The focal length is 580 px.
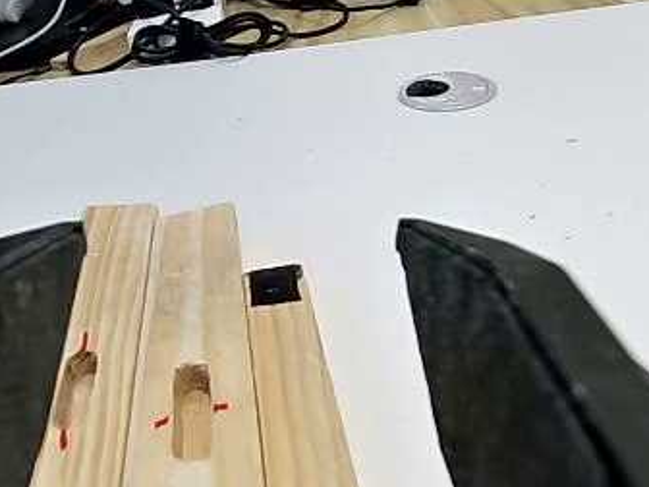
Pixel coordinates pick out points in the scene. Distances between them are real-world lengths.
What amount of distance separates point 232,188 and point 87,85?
24.0 cm

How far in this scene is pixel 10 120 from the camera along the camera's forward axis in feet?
1.365

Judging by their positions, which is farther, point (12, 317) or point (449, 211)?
point (449, 211)

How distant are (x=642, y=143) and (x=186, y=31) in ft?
1.156

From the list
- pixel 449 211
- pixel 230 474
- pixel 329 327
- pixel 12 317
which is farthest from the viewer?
pixel 449 211

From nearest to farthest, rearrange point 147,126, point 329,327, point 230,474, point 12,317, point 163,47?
point 12,317
point 230,474
point 329,327
point 147,126
point 163,47

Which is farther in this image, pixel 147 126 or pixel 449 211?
pixel 147 126

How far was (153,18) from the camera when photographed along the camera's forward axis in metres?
0.541

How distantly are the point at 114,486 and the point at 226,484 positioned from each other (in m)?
0.029

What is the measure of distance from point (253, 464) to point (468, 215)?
0.154 metres

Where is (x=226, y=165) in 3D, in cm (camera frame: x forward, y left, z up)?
(32.3, 5.5, 4.4)

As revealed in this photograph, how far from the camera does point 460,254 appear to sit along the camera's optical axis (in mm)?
82

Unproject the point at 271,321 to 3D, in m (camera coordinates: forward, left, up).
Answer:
(0.197, 0.018, -0.026)

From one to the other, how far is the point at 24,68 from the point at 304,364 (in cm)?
52.2

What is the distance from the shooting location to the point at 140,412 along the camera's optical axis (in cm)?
16.6

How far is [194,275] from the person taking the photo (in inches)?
8.39

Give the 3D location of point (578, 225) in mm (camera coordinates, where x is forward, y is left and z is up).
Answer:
(255, -101, 8)

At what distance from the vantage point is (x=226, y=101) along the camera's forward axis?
1.304 ft

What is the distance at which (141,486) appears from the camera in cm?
14.9

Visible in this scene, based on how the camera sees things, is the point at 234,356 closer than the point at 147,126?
Yes

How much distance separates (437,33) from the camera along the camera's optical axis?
46.2 centimetres

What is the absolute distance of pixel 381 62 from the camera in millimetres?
424

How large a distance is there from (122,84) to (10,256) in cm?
42.3
